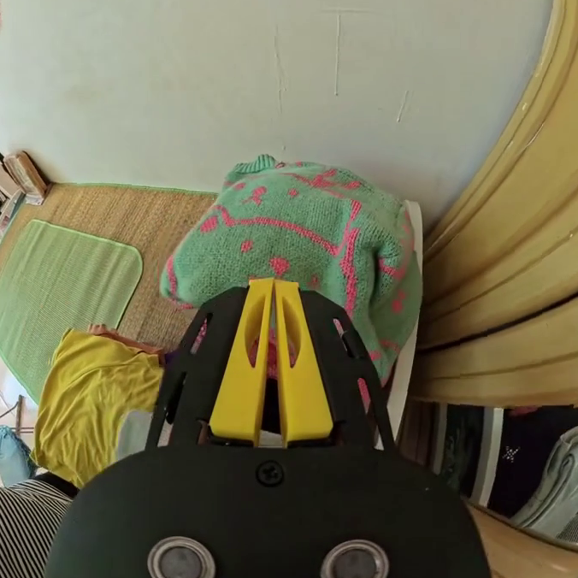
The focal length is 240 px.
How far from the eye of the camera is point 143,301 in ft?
2.142

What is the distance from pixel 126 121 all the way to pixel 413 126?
0.768 m

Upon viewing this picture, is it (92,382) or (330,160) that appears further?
(330,160)

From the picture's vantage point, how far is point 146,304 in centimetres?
65.0

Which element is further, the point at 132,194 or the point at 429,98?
the point at 132,194

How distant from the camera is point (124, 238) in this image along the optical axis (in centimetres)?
73.0

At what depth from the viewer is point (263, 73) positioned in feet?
1.231

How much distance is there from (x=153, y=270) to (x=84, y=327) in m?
0.309

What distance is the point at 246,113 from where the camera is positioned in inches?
18.66

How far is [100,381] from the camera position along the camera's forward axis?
1.182 ft

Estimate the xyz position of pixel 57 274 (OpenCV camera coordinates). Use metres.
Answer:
(-0.906, -0.059, 0.681)

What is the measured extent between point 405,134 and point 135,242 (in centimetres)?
85.1

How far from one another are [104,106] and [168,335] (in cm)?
71.8

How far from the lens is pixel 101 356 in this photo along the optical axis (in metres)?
0.379

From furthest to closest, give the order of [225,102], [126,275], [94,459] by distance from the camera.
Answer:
1. [126,275]
2. [225,102]
3. [94,459]

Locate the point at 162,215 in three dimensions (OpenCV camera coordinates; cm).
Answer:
(-44.4, -26.0, 75.9)

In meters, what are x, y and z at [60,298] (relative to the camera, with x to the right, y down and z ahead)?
(-0.844, 0.034, 0.647)

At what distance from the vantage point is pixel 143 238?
0.729 m

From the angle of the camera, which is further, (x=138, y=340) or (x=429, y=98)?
(x=138, y=340)

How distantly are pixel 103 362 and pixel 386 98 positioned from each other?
759 millimetres

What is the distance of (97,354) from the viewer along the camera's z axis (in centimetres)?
38.1

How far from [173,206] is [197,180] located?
0.422 ft

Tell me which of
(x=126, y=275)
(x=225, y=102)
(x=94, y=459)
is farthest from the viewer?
(x=126, y=275)
